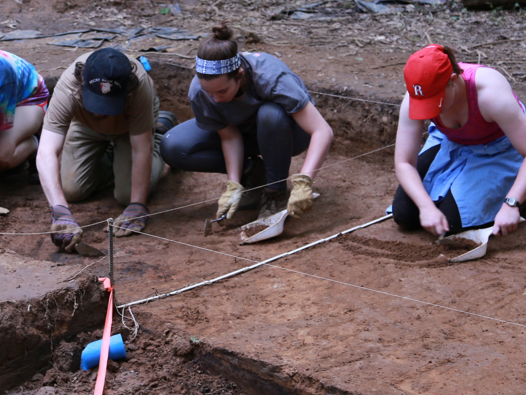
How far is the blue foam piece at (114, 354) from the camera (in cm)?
327.7
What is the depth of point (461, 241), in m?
3.89
